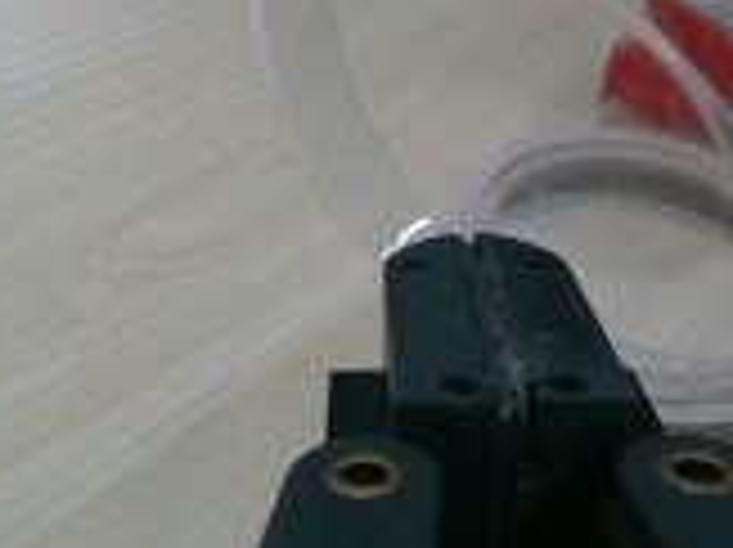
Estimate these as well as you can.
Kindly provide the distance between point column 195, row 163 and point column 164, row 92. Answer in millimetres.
46
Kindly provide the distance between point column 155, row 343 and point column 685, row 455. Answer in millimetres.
211
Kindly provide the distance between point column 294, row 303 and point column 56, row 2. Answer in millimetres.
201
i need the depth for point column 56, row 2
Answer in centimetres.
40.4
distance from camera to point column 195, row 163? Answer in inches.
13.0
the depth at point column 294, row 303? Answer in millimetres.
286
